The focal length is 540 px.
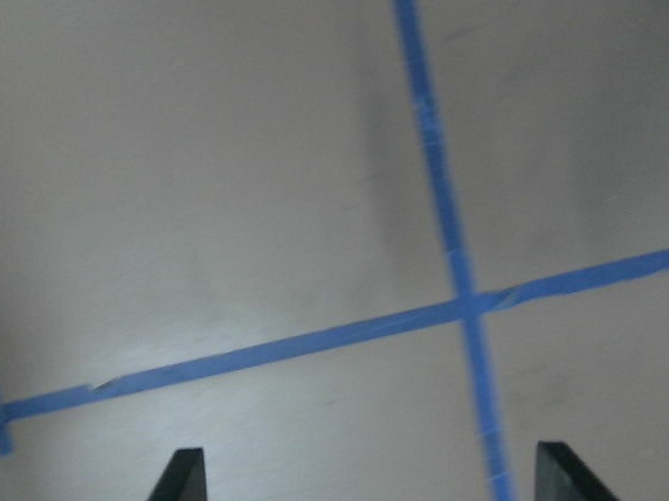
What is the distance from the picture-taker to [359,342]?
0.857ft

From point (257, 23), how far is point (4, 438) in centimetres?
24.6

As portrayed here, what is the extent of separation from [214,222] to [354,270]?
71 mm

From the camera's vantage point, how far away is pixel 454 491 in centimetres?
26.5

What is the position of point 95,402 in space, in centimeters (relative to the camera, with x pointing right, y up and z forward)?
(-12.2, -7.8, 27.4)

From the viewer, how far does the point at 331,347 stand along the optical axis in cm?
26.2

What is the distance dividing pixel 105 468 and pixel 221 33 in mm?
225

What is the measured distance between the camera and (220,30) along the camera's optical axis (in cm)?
25.1

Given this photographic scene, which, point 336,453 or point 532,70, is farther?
point 336,453

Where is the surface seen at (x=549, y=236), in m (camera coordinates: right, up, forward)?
(0.098, 0.006, 0.250)

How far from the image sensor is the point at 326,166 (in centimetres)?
25.4

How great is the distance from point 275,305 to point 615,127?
17.4cm

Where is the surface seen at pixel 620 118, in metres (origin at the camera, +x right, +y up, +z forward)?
(0.126, 0.058, 0.243)

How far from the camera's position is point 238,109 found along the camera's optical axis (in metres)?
0.254

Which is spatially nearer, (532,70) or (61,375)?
(532,70)

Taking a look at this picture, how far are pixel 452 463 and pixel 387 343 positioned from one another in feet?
0.220

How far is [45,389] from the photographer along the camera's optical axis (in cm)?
27.5

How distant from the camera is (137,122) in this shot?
25.8 centimetres

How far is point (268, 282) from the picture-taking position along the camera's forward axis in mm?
261

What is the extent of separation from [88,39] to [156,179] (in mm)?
72
